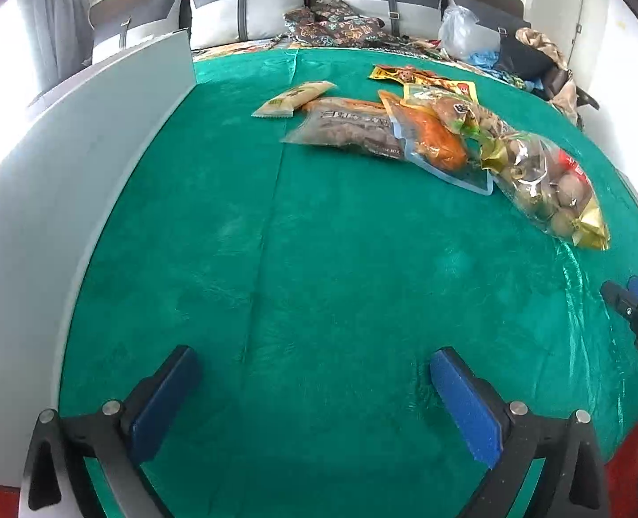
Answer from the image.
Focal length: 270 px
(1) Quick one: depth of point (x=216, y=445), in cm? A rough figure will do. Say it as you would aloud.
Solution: nine centimetres
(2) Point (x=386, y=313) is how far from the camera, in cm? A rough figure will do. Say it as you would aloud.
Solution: twelve centimetres
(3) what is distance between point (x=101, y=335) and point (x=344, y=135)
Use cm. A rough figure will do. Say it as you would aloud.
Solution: twenty centimetres
